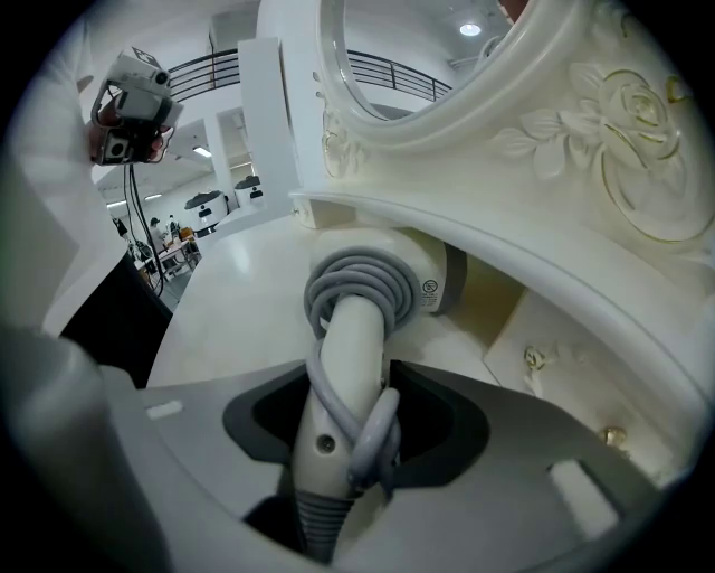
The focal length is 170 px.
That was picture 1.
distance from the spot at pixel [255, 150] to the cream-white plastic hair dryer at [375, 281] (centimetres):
121.6
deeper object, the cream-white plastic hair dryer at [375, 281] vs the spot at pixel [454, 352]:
spot at pixel [454, 352]
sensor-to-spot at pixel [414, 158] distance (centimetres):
19.9
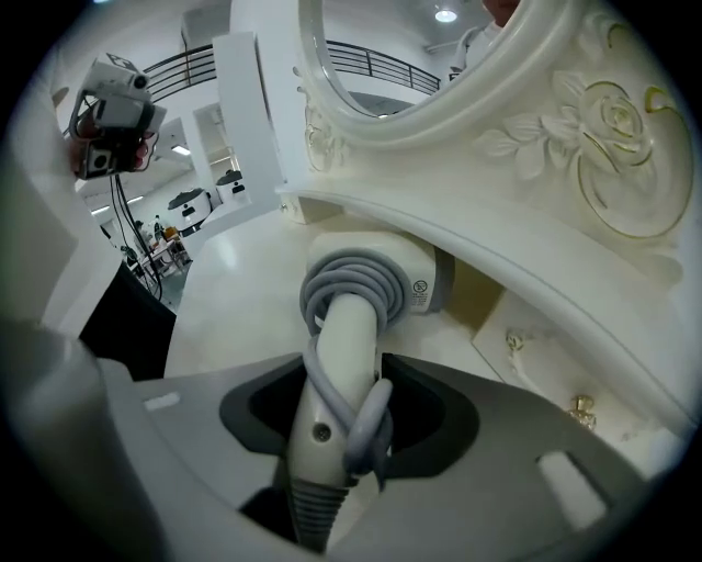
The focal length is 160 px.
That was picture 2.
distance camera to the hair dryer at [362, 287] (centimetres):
10.4
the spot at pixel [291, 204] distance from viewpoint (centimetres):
39.2
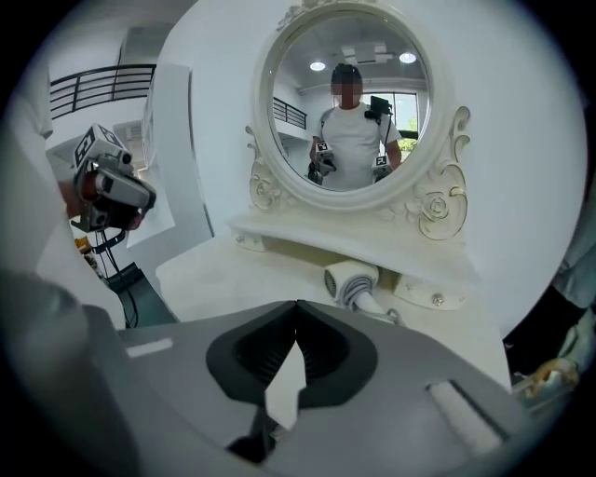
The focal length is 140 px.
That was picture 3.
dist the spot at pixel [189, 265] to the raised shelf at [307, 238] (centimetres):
41.3
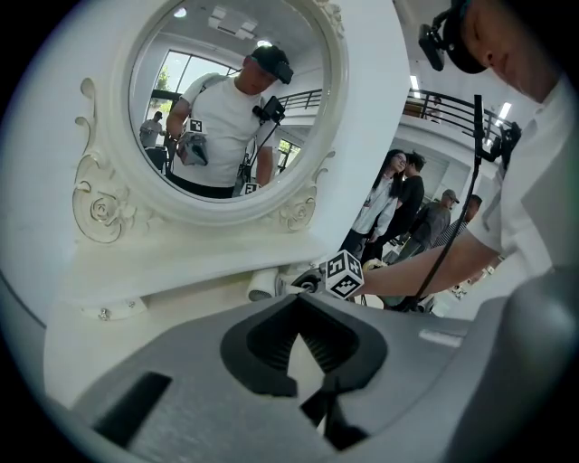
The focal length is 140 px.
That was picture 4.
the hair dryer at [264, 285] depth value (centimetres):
30.7
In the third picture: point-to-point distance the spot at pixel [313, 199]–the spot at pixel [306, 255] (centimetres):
17.4
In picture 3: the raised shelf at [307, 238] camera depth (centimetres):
35.9
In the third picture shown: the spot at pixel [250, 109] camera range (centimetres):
36.9
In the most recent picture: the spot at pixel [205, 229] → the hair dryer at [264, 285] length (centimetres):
19.7
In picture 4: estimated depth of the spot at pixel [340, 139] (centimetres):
40.6
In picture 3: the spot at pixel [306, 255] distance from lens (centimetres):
44.1
